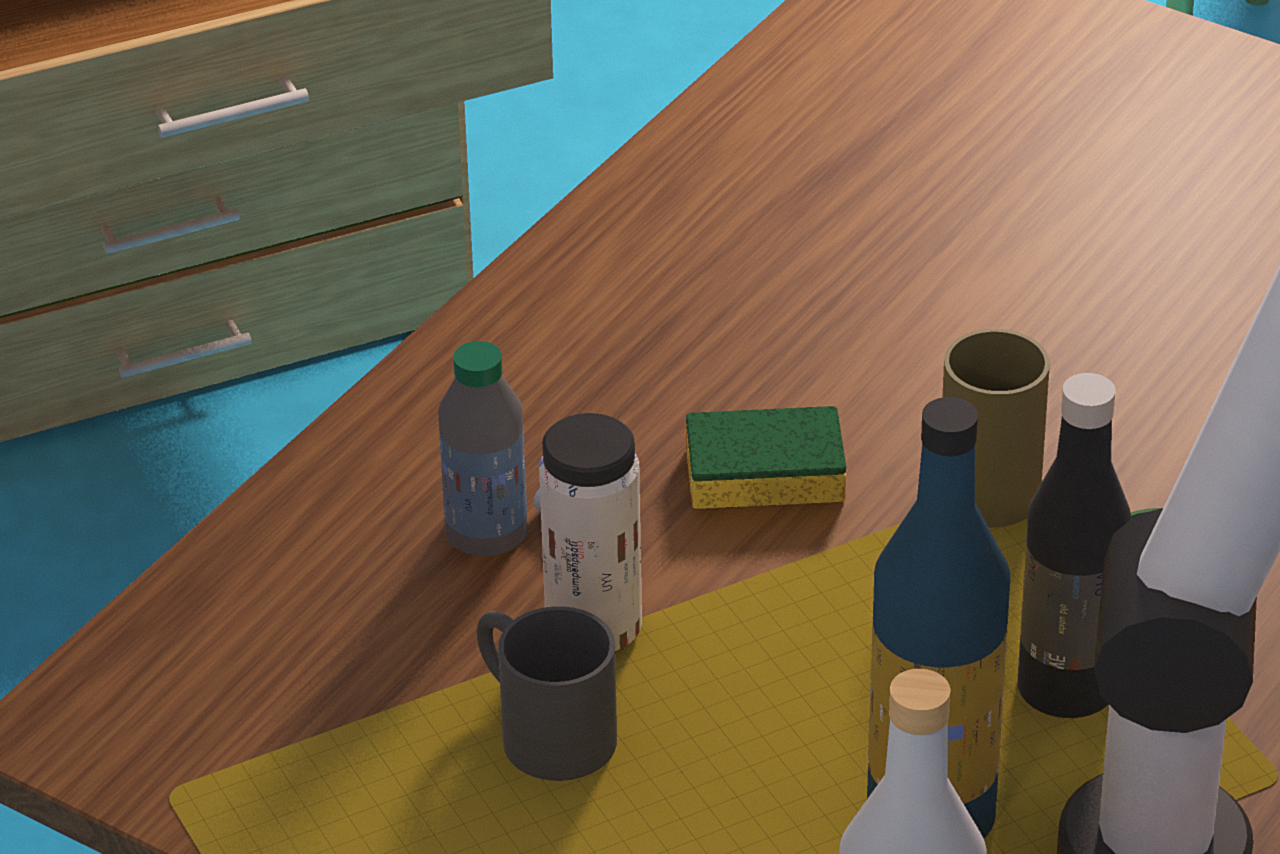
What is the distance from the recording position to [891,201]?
276.8 centimetres

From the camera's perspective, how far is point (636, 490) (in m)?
2.34

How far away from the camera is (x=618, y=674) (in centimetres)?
239.3

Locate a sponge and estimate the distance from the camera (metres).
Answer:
(765, 457), 2.505 metres

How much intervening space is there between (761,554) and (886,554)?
31.2 centimetres

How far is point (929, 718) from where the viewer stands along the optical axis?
76.19 inches

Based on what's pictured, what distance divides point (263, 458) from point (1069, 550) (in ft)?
5.32

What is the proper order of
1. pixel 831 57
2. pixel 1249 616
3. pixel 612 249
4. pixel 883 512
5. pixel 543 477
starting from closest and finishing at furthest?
1. pixel 1249 616
2. pixel 543 477
3. pixel 883 512
4. pixel 612 249
5. pixel 831 57

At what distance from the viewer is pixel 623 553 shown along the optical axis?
2355mm

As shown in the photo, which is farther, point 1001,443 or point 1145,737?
point 1001,443

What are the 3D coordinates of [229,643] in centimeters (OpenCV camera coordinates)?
(-25.4, 13.4, 242.0)

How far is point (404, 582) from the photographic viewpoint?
8.077 ft

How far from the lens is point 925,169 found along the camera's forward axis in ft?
9.18

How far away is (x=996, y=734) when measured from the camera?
2.23 m

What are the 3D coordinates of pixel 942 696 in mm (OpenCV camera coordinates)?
(150, 134, 1938)

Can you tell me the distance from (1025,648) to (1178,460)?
0.26 m

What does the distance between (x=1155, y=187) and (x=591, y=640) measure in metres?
0.67

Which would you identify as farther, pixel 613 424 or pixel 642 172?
pixel 642 172
